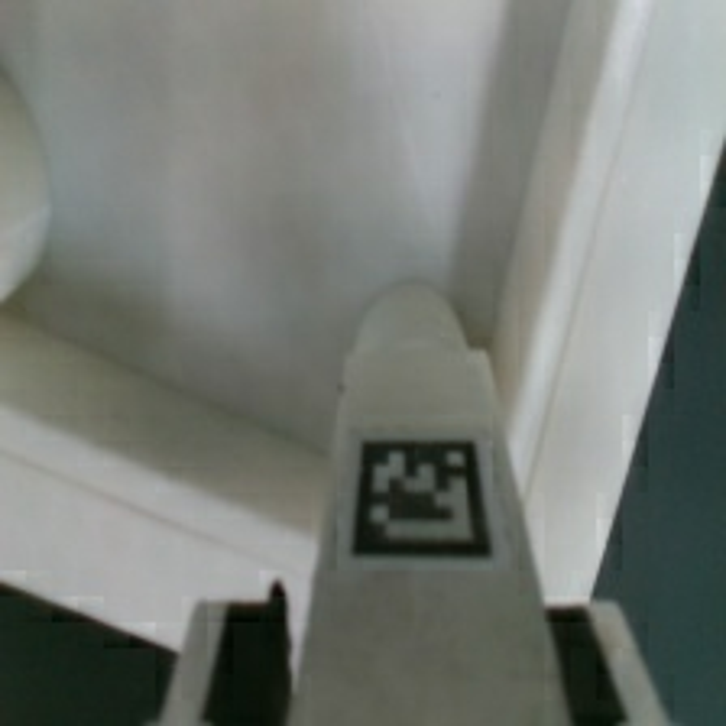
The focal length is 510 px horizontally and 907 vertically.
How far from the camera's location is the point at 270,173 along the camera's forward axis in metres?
0.130

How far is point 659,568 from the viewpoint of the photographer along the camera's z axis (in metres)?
0.155

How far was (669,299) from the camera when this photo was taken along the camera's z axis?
0.357 ft

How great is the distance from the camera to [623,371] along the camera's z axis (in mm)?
112

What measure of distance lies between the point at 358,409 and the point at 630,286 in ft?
0.206

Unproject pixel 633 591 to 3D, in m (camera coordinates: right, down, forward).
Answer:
(0.081, 0.040, 0.157)

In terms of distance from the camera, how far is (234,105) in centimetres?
12.7

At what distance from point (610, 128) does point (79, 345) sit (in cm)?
13.3

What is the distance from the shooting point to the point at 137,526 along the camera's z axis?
0.121 meters

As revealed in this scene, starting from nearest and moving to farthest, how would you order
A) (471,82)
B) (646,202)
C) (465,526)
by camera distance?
(465,526), (646,202), (471,82)

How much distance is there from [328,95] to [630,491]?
0.107 meters

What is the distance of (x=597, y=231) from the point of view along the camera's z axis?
0.349ft

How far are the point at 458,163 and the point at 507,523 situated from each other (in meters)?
0.071

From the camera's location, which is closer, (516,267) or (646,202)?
(646,202)

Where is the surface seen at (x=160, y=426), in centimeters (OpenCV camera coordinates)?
(-5.2, 1.0, 13.0)

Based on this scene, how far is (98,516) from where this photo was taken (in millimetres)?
120

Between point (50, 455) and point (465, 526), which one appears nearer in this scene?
point (465, 526)

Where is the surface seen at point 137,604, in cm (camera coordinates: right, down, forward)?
(-5.5, 3.3, 12.4)

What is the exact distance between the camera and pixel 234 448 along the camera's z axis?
13.3cm

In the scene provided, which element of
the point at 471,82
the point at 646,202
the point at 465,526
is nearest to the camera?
the point at 465,526

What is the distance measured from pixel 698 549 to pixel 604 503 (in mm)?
58

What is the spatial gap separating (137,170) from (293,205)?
3.9 cm

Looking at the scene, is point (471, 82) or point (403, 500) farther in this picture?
point (471, 82)
